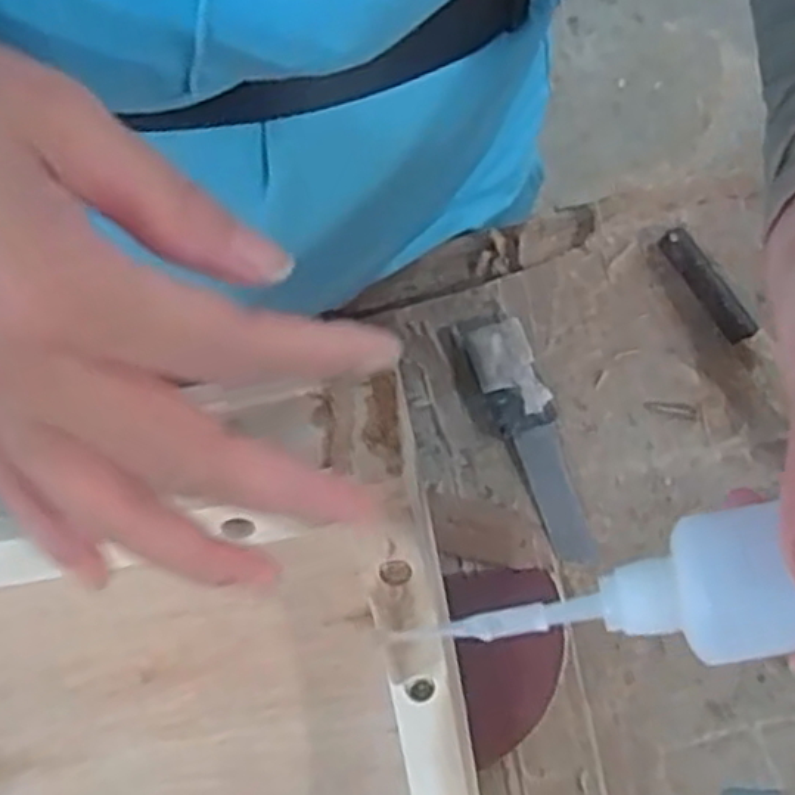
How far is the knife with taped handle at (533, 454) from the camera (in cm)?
40.9
